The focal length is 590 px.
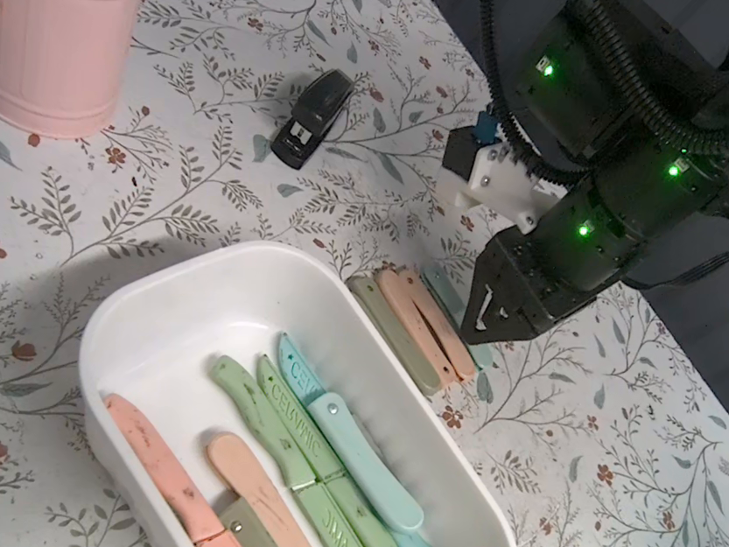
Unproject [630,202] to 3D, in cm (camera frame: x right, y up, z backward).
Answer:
(14.8, 3.5, -33.8)

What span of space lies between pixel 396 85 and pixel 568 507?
42.3 cm

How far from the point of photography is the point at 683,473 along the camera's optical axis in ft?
1.803

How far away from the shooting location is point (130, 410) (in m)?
0.300

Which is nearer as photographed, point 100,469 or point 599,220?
point 100,469

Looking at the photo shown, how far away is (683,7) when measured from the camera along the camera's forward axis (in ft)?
2.210

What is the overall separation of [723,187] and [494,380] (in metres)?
0.220

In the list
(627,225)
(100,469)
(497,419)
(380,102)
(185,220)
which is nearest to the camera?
(100,469)

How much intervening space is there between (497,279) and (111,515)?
0.889ft

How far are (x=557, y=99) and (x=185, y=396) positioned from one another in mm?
260

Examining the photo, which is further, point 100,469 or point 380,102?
point 380,102

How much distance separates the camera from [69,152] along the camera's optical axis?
15.28 inches

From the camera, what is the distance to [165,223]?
1.308 ft

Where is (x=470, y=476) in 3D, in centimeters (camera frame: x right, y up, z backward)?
(6.2, -11.2, -33.1)

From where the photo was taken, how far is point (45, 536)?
10.27 inches

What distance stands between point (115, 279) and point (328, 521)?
0.186 meters

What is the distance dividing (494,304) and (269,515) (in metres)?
0.208

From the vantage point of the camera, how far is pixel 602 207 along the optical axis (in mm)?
357

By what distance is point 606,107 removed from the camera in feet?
1.086

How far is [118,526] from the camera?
0.915 feet

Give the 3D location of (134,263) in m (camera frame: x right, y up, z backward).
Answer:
(-0.143, 0.004, -0.369)

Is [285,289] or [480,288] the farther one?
[480,288]

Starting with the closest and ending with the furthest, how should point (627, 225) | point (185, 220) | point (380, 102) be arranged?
point (627, 225)
point (185, 220)
point (380, 102)
